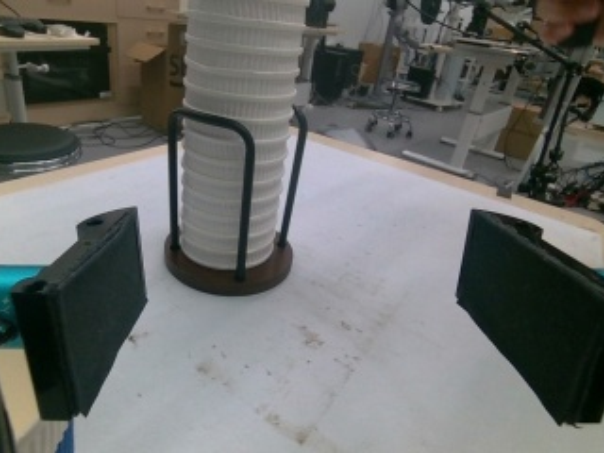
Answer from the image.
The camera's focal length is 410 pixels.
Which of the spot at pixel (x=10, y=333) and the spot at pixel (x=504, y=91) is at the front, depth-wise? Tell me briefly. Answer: The spot at pixel (x=10, y=333), it seems.
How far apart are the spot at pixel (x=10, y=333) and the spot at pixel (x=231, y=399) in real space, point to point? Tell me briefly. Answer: It comes to 18.1 centimeters.
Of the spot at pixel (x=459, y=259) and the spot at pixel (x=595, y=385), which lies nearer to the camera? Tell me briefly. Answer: The spot at pixel (x=595, y=385), it seems.
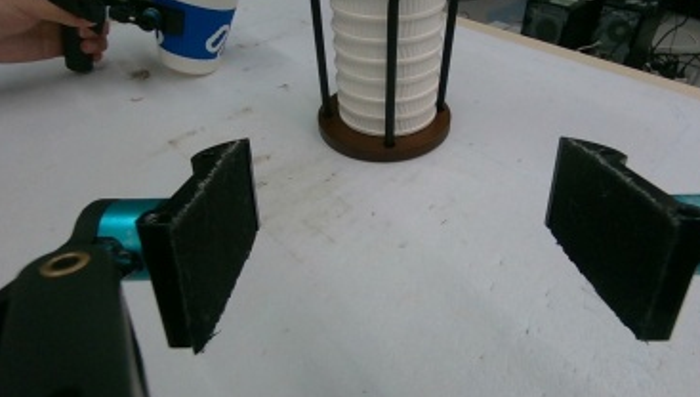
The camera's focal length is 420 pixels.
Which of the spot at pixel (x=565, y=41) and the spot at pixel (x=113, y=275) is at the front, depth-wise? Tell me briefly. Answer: The spot at pixel (x=113, y=275), it seems.
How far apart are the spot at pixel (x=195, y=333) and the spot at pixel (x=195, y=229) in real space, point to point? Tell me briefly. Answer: It comes to 1.9 centimeters.
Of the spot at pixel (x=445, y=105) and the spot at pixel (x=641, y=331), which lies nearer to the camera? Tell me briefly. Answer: The spot at pixel (x=641, y=331), it seems.
